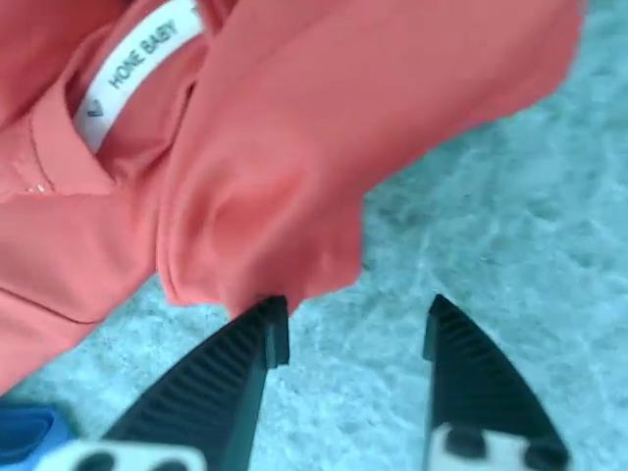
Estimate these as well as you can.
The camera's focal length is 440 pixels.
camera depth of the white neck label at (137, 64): 12.5cm.
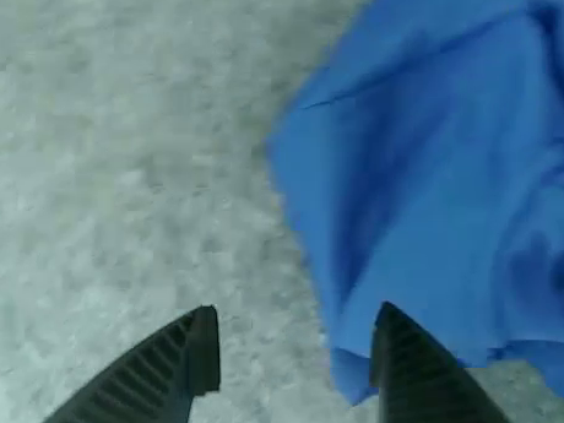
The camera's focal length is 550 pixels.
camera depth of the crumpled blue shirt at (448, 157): 19.7cm.
